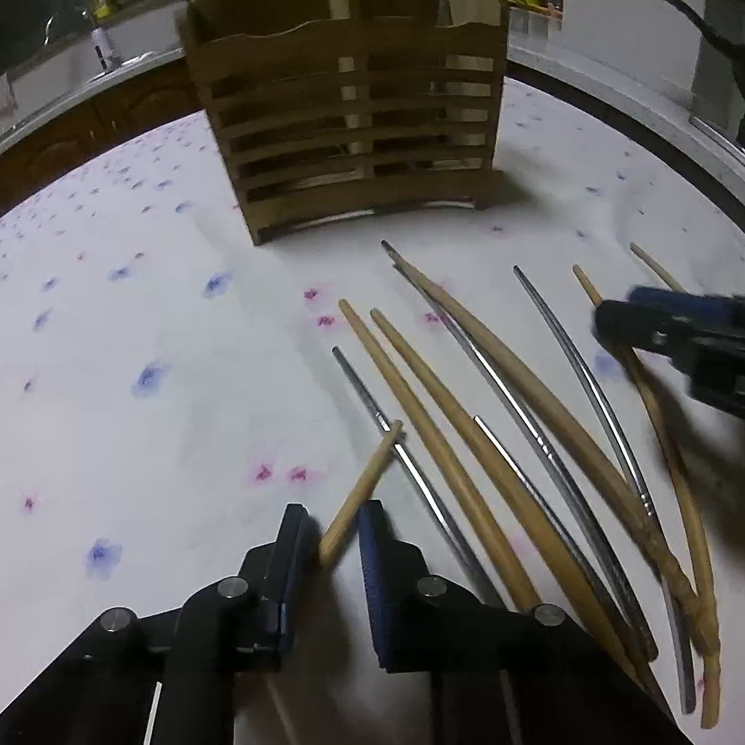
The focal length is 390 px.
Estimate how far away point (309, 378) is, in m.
0.15
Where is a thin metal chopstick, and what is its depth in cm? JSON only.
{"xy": [455, 537], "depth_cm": 11.7}
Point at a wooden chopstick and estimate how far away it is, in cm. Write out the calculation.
Pixel: (332, 541)
Endpoints: (320, 564), (398, 420)
Span in the image = √((398 - 320)² + (564 - 420)²) = 164 px
True span ≈ 5.6 cm
Distance from the camera = focal length · true span / span in the image = 390 · 5.6 / 164 = 13.3 cm
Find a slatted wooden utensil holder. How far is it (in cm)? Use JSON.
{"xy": [349, 115], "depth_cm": 13.9}
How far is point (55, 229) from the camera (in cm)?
25.6
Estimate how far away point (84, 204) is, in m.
0.27
